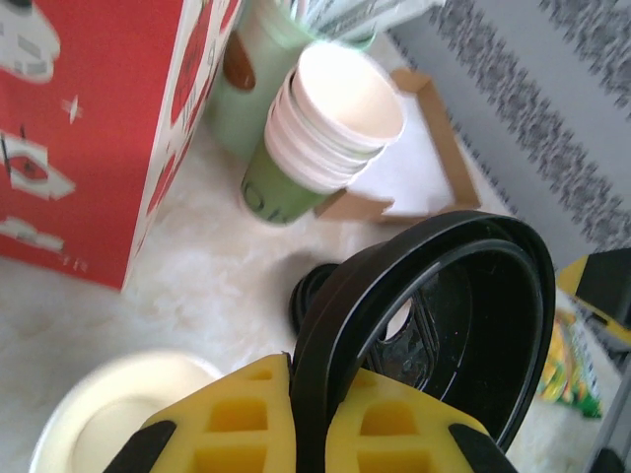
The camera is separated from the lid at column 492, row 326 by 0.124 meters.
Along the camera's viewing axis, the spot at column 431, row 128 is 0.544 meters out.
In terms of distance to the camera, between the spot at column 554, row 79 and the spot at column 178, row 236 the larger belongs to the spot at column 554, row 79.
Between the spot at column 535, row 133 and the spot at column 272, row 455, the one that comes first in depth is the spot at column 272, row 455.
The spot at column 385, row 279 is at a depth of 0.074 meters.
Seen from the camera, the spot at column 138, row 447 lies at a depth of 0.057 meters.
